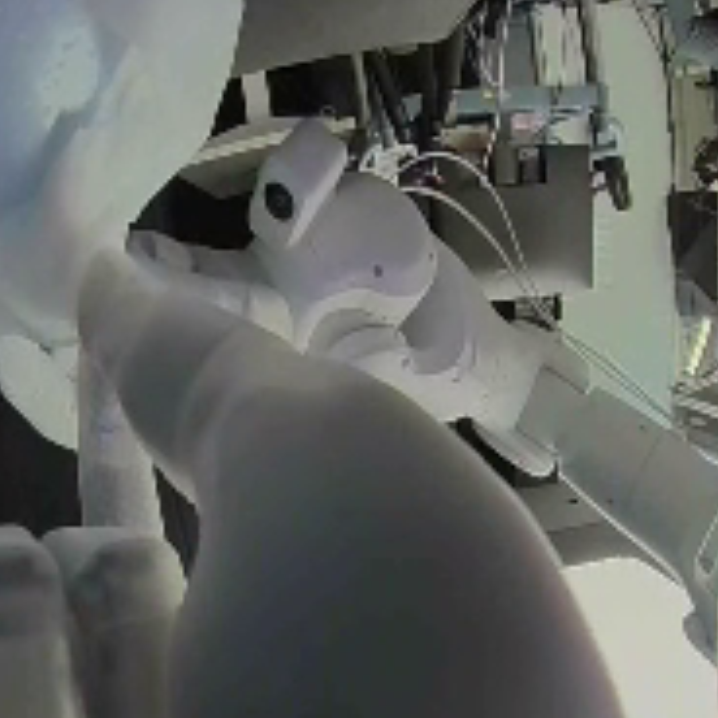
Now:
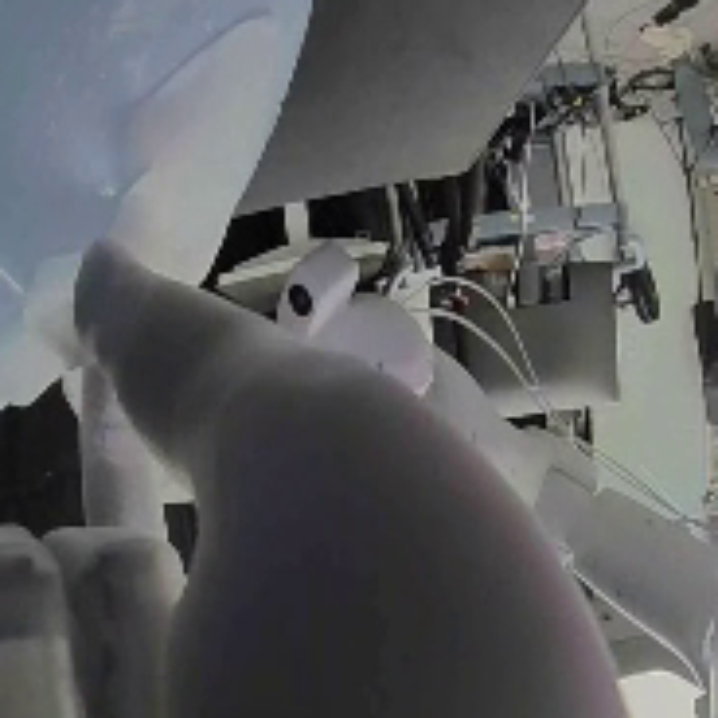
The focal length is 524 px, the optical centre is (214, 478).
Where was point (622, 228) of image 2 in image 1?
[601, 111]
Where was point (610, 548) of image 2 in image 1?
[600, 452]
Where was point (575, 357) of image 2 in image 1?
[551, 241]
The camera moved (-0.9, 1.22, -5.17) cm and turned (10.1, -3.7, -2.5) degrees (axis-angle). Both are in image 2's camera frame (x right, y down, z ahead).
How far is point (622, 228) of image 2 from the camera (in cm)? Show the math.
Same point in image 1: (601, 111)
Lens distortion: too large to triangulate
Depth by eye ~ 107.3 cm
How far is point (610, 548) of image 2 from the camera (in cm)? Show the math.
Same point in image 1: (600, 452)
Lens distortion: too large to triangulate
Depth by eye ~ 43.3 cm
